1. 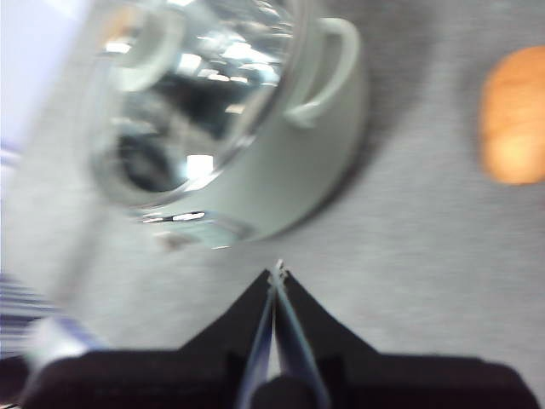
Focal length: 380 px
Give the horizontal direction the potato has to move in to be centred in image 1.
Left.
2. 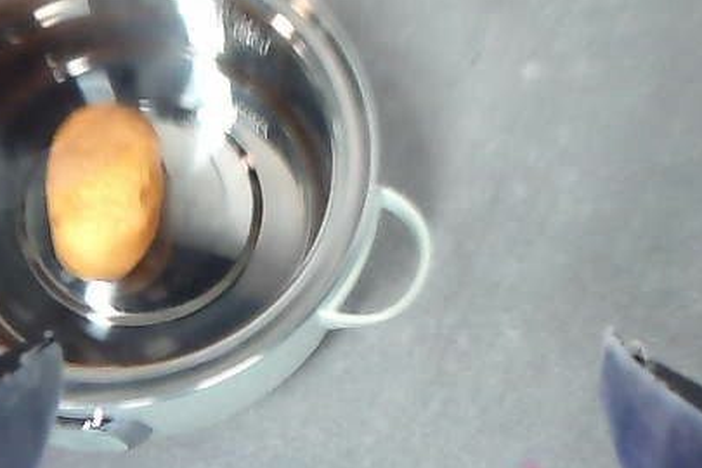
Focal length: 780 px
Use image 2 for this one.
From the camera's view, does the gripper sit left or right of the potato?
Right.
